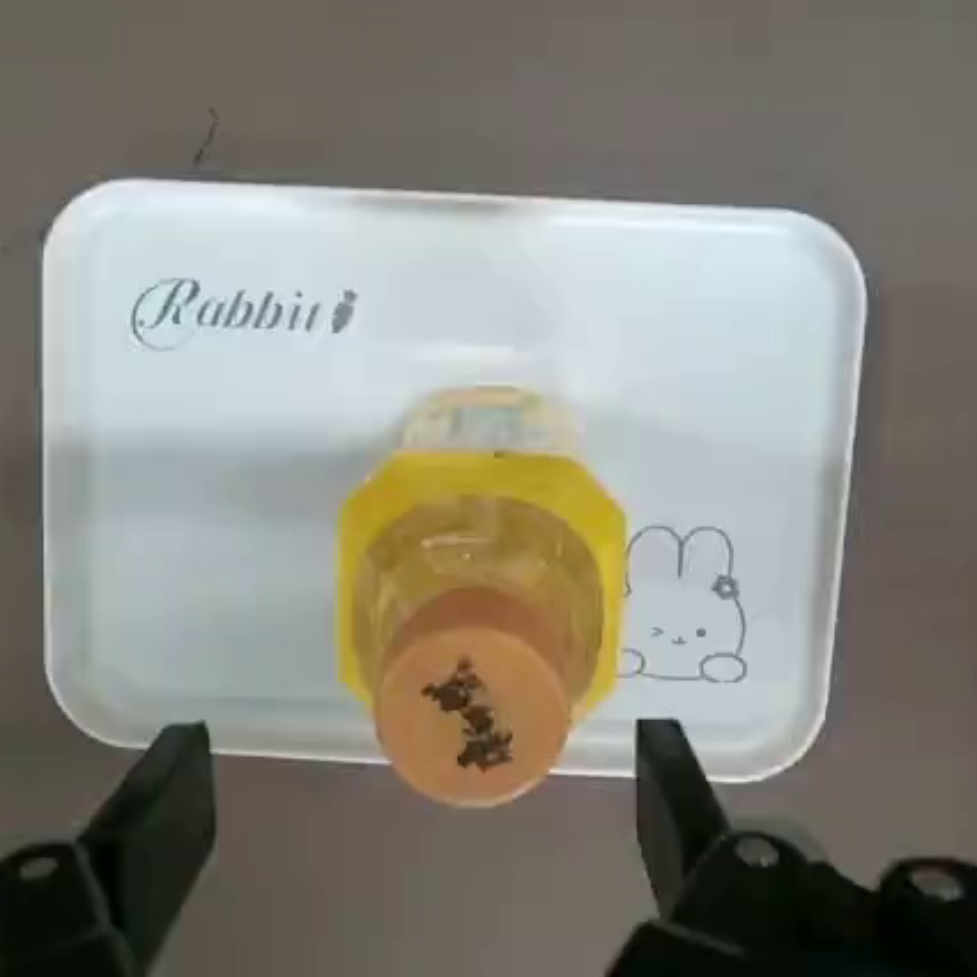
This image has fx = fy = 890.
How far must the fingertips go to be at the white square tray at <697, 332>? Give it in millimeters. Return JSON.
Answer:
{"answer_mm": 223}
